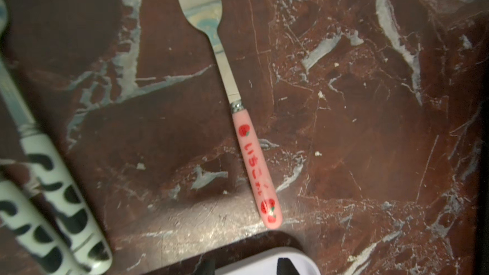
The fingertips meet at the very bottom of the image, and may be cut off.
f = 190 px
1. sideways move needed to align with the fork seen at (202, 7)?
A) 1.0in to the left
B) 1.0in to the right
A) 1.0in to the left
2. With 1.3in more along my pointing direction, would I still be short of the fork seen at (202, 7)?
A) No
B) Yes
B) Yes
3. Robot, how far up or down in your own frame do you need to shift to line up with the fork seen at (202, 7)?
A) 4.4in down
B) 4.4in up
B) 4.4in up
